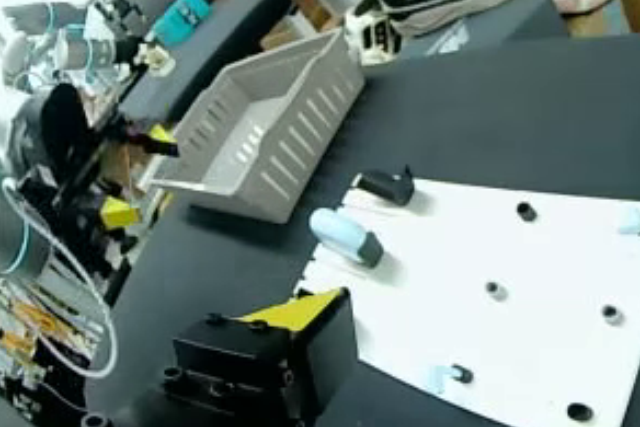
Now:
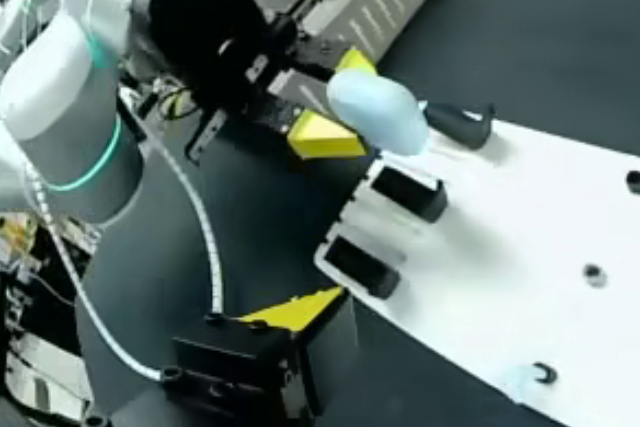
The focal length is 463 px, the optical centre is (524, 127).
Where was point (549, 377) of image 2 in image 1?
[465, 377]
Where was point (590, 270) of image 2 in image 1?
[491, 287]
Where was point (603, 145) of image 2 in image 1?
[507, 186]
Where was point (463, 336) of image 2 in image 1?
[401, 354]
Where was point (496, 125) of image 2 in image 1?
[418, 183]
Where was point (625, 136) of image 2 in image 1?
[521, 176]
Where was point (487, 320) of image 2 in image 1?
[418, 339]
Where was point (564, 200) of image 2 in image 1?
[471, 235]
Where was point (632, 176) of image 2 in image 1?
[521, 207]
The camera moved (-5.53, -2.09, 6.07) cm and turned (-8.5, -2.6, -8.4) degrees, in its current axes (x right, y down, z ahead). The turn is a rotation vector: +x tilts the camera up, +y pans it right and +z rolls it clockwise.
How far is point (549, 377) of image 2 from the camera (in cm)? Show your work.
Same point in image 1: (465, 377)
Lens distortion: too large to triangulate
Estimated depth ≈ 20.9 cm
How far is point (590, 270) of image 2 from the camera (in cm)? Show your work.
Same point in image 1: (491, 287)
Lens distortion: too large to triangulate
Estimated depth ≈ 23.8 cm
